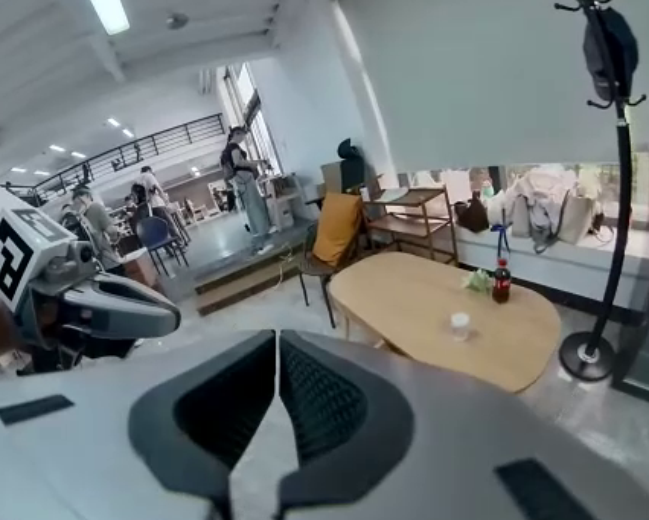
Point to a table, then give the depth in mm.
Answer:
(404,292), 1018 mm

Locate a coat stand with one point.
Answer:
[625,171]

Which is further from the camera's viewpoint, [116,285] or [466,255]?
[466,255]

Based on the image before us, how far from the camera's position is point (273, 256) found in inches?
104.90

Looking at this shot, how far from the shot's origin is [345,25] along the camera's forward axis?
4.902 feet

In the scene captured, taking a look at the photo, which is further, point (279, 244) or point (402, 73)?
point (279, 244)

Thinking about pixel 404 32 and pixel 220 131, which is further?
pixel 220 131

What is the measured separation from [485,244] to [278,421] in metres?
1.598

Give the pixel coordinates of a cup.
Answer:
(459, 325)

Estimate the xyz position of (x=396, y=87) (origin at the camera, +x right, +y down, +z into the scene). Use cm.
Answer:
(66.0, -138.2, 157.8)

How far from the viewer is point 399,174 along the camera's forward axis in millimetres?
2130

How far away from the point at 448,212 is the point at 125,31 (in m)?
3.142

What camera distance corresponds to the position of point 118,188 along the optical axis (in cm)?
273.1

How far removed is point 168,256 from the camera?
9.506 ft

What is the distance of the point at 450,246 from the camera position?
1695mm

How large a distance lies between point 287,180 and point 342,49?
71.70 inches

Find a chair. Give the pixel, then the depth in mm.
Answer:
[325, 240], 1697 mm

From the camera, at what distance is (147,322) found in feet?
0.521

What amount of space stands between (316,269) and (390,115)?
149.5cm

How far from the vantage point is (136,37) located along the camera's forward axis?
108.1 cm

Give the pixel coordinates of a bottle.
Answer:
(501,282)

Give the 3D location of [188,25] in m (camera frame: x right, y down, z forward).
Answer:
(-1.281, -2.330, 1.297)
